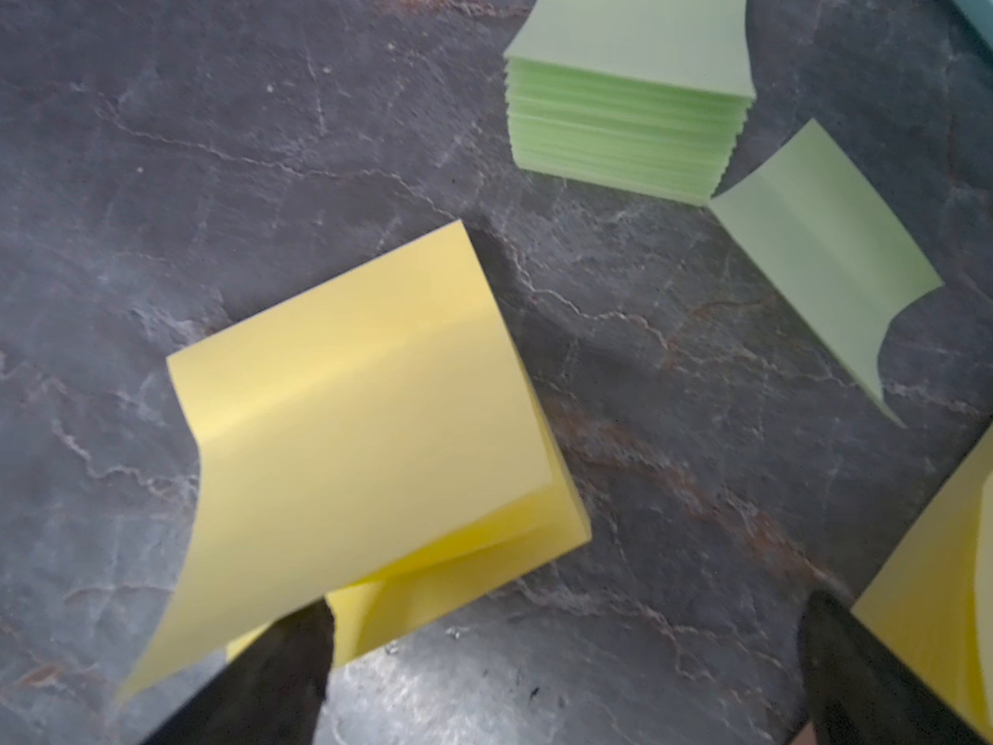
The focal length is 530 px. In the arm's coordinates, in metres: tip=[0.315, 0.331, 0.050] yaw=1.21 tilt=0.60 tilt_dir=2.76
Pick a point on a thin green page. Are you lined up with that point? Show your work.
Thin green page: at (806, 215)
Spot straight below the gripper: (561, 566)
Gap right in the image ≈ 0.064 m
Gap up in the image ≈ 0.084 m
Image right, in the arm's axes = (cos(yaw), sin(yaw)) = (cos(1.21), sin(1.21)) = (0.353, 0.936)
Image up, in the arm's axes = (-sin(yaw), cos(yaw)) = (-0.936, 0.353)
Move = gap right × image right + gap up × image up = 0.064 × (0.353, 0.936) + 0.084 × (-0.936, 0.353) = (-0.056, 0.090) m
New position = tip + move = (0.315, 0.331) + (-0.056, 0.090) = (0.259, 0.421) m
Distance to move = √((-0.056)² + 0.090²) = 0.106 m
Lined up (within 0.02 m)? 0.106 ≥ 0.02, so no
